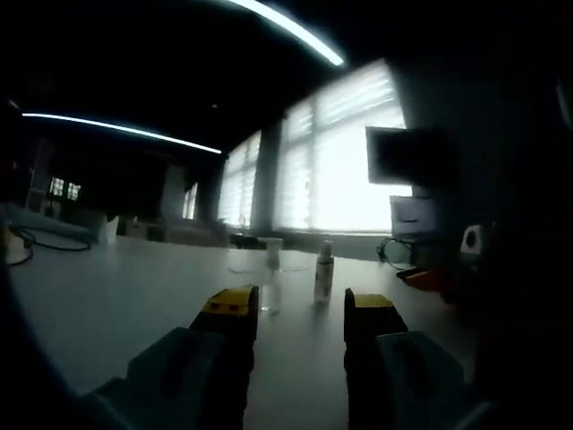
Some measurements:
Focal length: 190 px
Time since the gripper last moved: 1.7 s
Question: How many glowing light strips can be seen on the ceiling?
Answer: Two

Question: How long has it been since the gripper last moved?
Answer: 1.7 s

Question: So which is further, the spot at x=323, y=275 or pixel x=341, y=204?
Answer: The farther one is pixel x=341, y=204.

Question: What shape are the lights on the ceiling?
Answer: Long, thin strips

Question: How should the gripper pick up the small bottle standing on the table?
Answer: Grip its sides gently, keeping it upright

